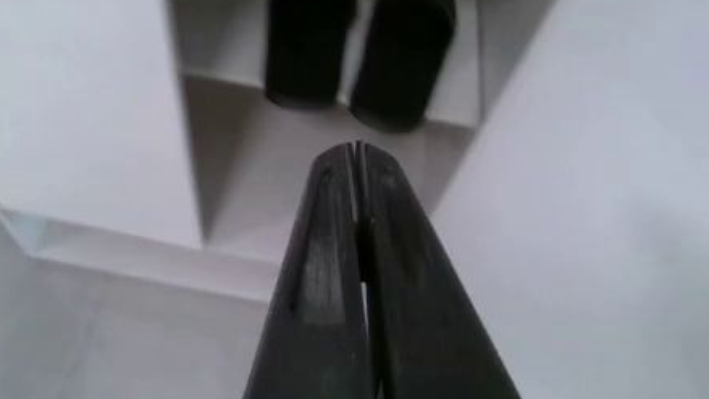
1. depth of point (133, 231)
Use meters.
About 0.677 m
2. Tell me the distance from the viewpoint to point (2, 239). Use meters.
About 0.770 m
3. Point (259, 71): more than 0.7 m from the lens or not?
No
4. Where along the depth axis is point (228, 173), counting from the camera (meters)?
About 0.716 m
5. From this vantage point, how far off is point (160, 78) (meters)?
About 0.437 m
